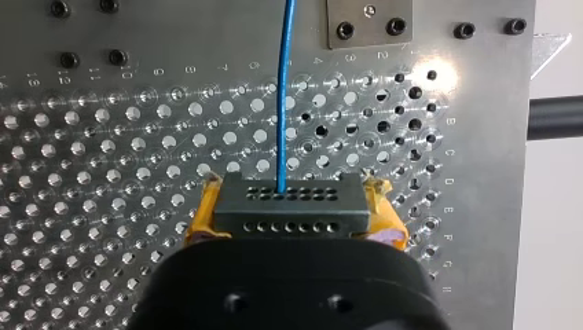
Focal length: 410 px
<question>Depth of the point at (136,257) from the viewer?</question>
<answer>around 29.5 centimetres</answer>
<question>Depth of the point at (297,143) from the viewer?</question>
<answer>around 27.4 centimetres</answer>
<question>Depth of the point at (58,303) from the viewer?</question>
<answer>around 30.3 centimetres</answer>
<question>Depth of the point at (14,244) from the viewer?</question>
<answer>around 29.1 centimetres</answer>
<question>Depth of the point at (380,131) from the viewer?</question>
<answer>around 27.4 centimetres</answer>
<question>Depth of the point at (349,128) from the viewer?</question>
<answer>around 27.5 centimetres</answer>
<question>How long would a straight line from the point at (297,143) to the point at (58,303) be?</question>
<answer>around 21.1 centimetres</answer>
